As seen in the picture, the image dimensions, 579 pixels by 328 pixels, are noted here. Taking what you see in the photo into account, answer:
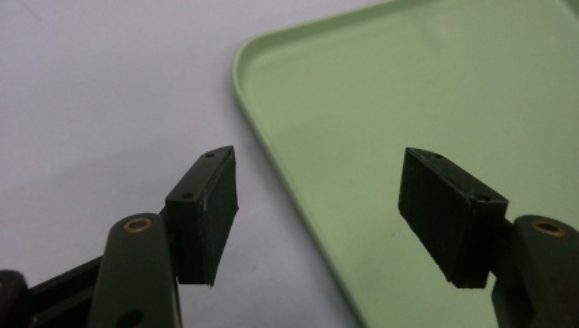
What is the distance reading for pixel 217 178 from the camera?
8.2cm

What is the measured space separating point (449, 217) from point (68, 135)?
170 mm

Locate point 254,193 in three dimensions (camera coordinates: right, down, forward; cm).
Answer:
(-1.9, 1.6, 16.2)

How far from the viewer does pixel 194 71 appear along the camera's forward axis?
0.576 feet

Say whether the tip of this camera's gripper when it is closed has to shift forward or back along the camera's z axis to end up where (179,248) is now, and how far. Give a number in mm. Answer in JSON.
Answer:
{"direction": "back", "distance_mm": 41}

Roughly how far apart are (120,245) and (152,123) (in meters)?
0.111

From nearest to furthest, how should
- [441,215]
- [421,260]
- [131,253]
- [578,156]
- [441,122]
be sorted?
[131,253] → [441,215] → [421,260] → [441,122] → [578,156]

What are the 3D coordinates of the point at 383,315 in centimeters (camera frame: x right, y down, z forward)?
(4.8, 7.7, 15.2)

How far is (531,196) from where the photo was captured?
20.9cm

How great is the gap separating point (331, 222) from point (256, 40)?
0.114 meters

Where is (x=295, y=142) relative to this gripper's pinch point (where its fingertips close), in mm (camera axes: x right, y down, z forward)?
(-6, -20, 57)

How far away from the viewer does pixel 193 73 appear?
0.574 ft

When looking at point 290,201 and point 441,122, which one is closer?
point 290,201

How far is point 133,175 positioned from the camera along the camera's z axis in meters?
0.149

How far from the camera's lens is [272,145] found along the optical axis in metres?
0.162

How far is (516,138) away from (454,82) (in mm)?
64

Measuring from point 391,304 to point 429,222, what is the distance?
0.294 feet

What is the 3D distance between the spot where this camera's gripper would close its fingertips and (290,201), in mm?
54

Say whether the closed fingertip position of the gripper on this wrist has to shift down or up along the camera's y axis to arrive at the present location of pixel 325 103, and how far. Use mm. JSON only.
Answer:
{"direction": "up", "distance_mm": 46}

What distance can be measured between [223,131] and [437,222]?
12.2 centimetres

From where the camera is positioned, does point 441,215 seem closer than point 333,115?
Yes

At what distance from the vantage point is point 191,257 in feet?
0.240

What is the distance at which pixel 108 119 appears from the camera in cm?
15.4

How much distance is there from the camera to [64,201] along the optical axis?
13.7 centimetres

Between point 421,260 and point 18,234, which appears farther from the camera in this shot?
point 421,260

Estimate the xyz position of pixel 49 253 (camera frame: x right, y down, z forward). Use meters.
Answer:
(-0.106, 0.039, 0.129)

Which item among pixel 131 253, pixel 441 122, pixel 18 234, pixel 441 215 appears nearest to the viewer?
pixel 131 253
